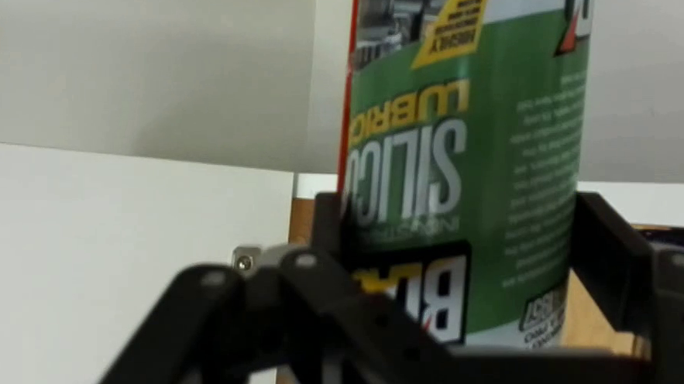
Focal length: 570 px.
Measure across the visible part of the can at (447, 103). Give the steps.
Physical span ≈ 5.6 cm
Edge pixels: (351, 95), (581, 116)
Span in the image = √((581 − 351)² + (116 − 95)²) = 231 px
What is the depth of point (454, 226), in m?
0.13
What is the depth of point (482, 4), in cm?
12.5
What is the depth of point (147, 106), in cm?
72.4
